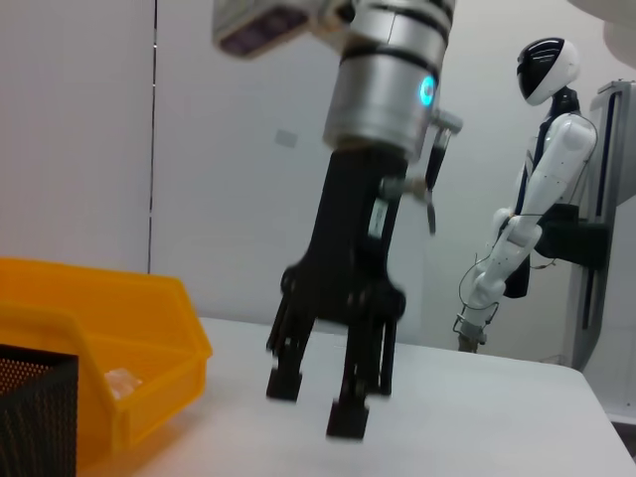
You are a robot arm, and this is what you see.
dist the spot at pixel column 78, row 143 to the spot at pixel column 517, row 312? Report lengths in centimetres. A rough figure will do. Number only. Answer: 212
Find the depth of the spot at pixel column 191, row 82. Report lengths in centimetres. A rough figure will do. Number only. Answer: 85
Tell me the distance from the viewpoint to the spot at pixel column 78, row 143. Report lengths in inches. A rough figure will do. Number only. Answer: 28
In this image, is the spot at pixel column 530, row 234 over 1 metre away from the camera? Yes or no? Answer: yes
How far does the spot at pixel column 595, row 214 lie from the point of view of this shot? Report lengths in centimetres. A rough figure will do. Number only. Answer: 195
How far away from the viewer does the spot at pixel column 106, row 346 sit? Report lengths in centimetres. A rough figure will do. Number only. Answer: 54
